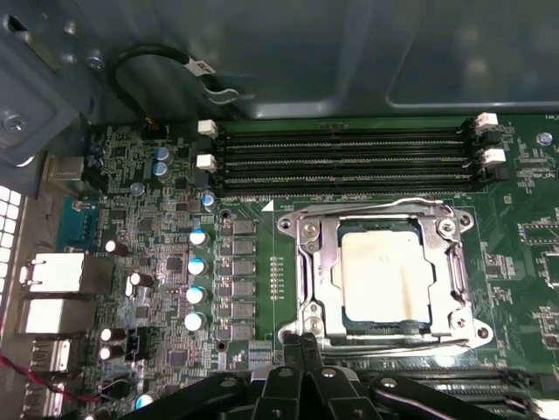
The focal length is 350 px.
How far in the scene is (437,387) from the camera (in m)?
0.16

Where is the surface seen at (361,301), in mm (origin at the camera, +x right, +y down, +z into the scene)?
(39, 41, 164)

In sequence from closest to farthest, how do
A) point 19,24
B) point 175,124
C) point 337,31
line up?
point 19,24 < point 337,31 < point 175,124

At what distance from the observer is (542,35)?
0.14 metres

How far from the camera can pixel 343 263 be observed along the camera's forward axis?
16.9 cm

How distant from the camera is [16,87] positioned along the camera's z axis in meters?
0.12

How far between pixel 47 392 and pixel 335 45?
0.648 ft

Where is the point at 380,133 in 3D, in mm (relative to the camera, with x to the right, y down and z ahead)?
(56, -45, 192)

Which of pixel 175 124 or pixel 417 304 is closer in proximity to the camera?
pixel 417 304

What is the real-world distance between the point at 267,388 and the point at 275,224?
0.311 feet

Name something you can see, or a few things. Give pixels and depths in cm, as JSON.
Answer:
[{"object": "closed cpu cover", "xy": [314, 262], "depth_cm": 17.2}]

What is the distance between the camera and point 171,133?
0.656 feet

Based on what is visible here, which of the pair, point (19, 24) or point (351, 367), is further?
point (351, 367)

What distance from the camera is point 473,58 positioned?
0.16 m

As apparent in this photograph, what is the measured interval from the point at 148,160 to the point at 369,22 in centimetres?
13.3

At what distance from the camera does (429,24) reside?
0.14m

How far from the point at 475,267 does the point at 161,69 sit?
0.18 meters

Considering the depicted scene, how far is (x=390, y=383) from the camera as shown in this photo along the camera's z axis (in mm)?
105
